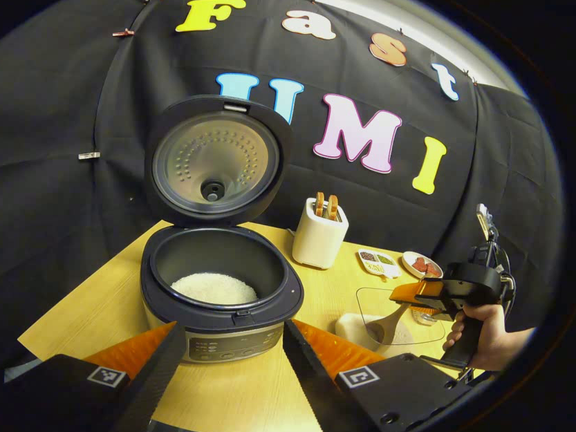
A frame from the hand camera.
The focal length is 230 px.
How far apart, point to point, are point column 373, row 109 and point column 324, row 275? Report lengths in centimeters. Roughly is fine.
76 centimeters.

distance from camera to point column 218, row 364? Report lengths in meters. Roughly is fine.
0.26 meters.

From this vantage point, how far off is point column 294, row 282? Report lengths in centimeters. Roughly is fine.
31 centimeters.

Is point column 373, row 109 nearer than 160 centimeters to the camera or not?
Yes.

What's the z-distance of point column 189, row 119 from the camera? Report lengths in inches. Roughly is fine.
10 inches.

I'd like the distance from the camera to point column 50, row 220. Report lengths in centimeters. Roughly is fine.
44 centimeters.

